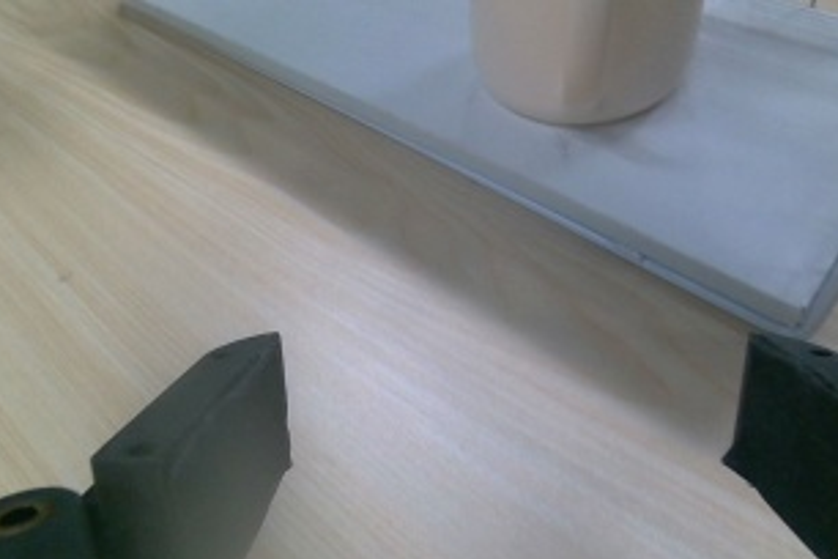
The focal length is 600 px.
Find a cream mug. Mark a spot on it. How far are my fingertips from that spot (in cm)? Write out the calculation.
Where the fingertips would meet: at (506, 363), depth ≈ 11.2 cm
Cream mug: at (581, 61), depth ≈ 19.5 cm
Forward = object depth - fingertip depth = 19.5 - 11.2 = 8.3 cm
Right of the fingertips ≈ 3.2 cm
Down from the fingertips ≈ -9.4 cm
Total distance = √(forward² + right² + down²) = √(8.3² + 3.2² + (-9.4)²) = 12.9 cm
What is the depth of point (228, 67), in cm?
29.8
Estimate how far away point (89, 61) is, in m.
0.315
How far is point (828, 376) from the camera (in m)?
0.081
